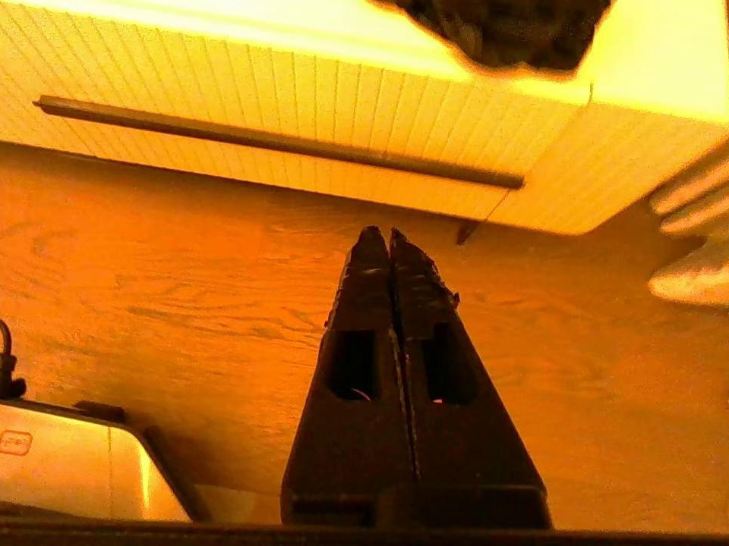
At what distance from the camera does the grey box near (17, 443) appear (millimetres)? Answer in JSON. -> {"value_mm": 477}
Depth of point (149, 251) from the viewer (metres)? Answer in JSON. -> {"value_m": 0.782}
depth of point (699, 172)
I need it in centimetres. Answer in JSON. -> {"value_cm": 76.2}
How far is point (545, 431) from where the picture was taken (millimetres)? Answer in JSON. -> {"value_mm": 743}
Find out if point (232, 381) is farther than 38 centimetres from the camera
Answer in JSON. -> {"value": true}
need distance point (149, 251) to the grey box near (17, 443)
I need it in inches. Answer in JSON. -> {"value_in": 14.6}
